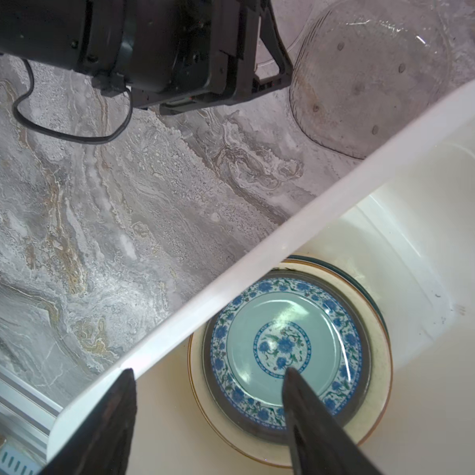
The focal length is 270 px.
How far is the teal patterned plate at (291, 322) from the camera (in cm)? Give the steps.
True span ≈ 15.1 cm
Edge pixels: (227, 415), (352, 307)
Span in the image = √((352 − 227)² + (415 − 307)²) = 165 px
Distance from the camera = focal length × true span ÷ span in the image = 270 × 15.1 ÷ 165 = 24.7 cm
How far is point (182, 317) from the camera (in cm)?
14.2
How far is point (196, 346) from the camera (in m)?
0.252
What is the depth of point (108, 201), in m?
0.332
